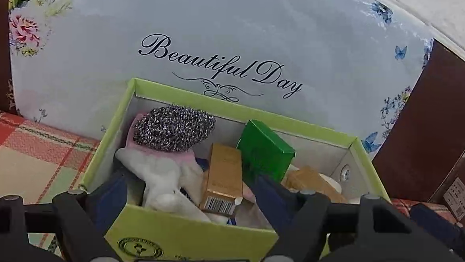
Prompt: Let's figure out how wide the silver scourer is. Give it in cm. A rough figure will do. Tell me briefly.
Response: Something like 5 centimetres.

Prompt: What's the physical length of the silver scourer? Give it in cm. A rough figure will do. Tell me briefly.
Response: Best guess, 7 centimetres.

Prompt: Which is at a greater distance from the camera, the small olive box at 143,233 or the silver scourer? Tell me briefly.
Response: It would be the silver scourer.

